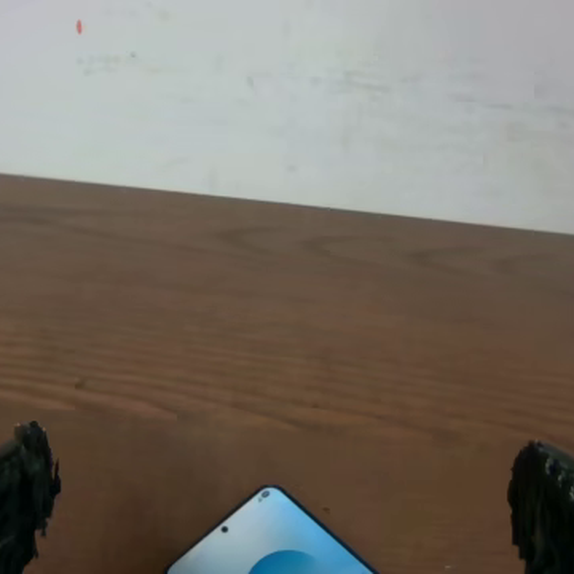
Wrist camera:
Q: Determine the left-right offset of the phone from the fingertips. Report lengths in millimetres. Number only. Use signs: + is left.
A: +5
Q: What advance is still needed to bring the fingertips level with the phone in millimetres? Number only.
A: 97
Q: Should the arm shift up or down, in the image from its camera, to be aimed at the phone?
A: down
